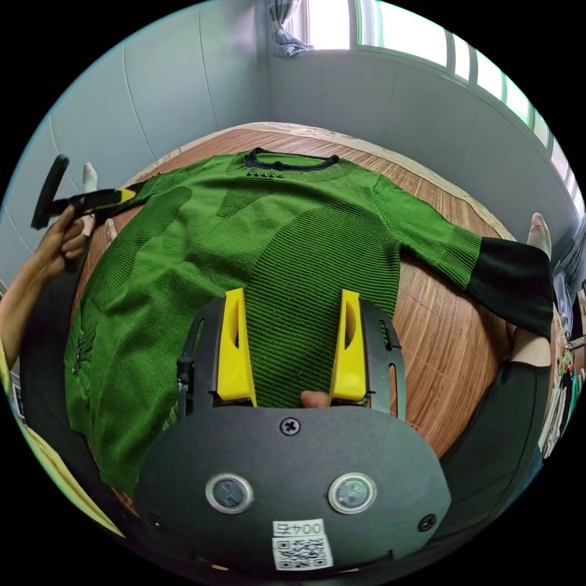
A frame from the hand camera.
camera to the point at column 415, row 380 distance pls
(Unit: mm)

154 mm

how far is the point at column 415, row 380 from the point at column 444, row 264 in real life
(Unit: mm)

186 mm

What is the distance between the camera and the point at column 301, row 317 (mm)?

182 mm

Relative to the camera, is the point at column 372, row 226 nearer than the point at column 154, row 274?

No

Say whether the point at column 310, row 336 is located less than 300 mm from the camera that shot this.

Yes

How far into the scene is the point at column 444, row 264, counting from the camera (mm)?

208 mm

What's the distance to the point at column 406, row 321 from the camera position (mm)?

185 mm

